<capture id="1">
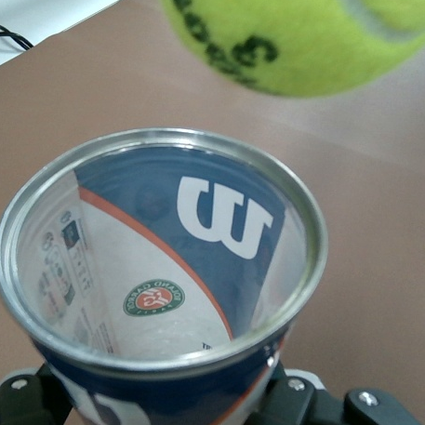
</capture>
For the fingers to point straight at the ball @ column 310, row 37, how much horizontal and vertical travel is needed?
Right 4.5 centimeters; up 12.1 centimeters.

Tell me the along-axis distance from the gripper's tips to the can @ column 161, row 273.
0.5 centimeters.

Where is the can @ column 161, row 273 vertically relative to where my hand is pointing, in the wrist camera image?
Up 3.8 centimeters.

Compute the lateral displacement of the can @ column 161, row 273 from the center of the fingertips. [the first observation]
Left 0.3 centimeters.

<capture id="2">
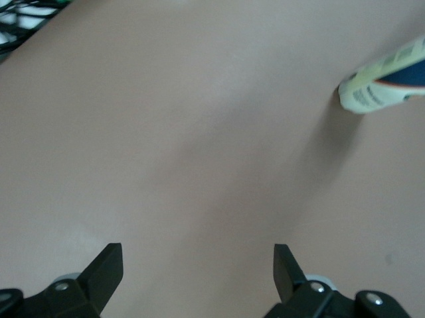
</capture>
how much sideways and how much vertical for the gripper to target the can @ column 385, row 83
Right 25.8 centimeters; up 15.7 centimeters.

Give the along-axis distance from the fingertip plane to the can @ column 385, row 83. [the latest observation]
22.1 centimeters.

